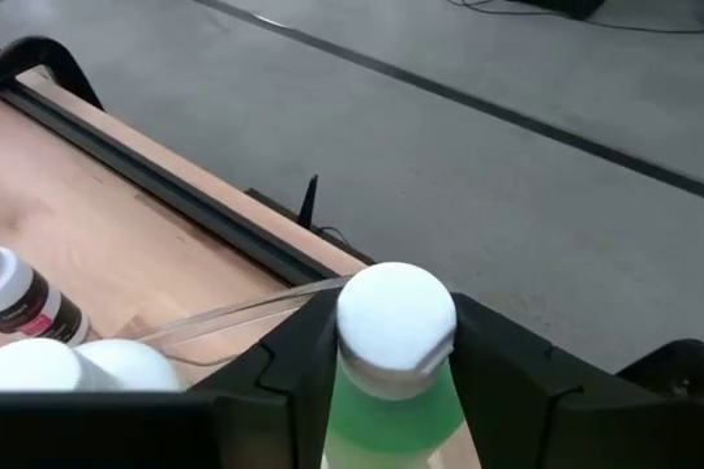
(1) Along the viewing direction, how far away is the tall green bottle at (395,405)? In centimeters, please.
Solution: 10.6 centimetres.
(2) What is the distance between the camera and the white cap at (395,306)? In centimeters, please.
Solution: 9.5 centimetres.
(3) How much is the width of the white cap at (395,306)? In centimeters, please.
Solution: 2.5 centimetres.
